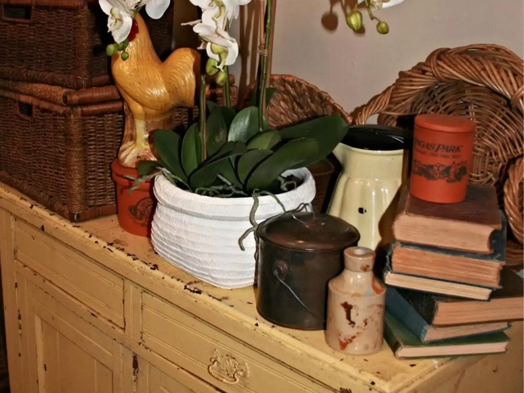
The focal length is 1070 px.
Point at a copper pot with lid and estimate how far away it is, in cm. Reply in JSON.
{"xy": [299, 265], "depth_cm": 152.1}
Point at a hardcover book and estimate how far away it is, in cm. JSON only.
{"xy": [438, 347], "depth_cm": 147.9}
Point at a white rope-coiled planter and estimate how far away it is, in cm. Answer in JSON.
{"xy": [216, 230], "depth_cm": 164.0}
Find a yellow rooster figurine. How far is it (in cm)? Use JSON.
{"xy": [151, 90], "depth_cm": 188.8}
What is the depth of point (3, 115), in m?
2.160
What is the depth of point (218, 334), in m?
1.657
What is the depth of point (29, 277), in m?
2.142
